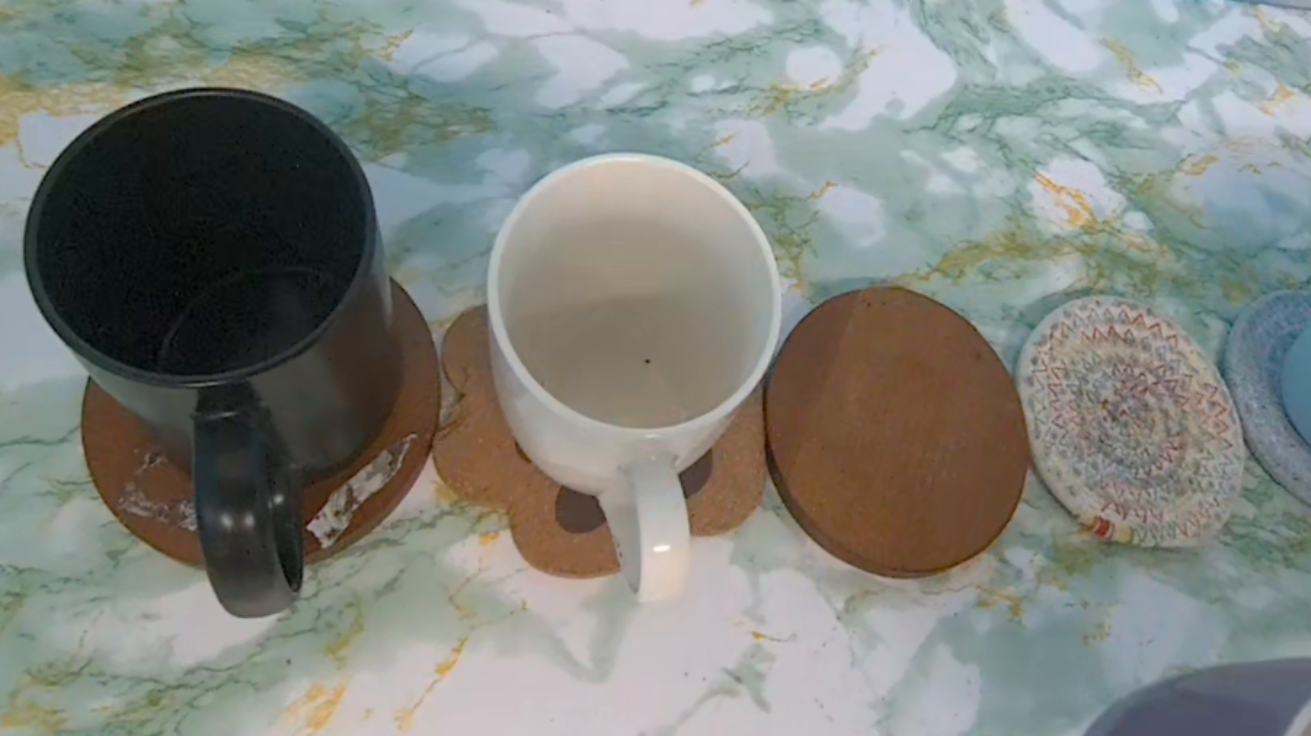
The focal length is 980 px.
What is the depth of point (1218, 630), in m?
0.395
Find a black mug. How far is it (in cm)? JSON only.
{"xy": [204, 240], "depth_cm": 30.9}
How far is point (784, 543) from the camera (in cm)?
36.7
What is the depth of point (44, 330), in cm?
33.2
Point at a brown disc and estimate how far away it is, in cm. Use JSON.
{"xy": [894, 415], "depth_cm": 39.0}
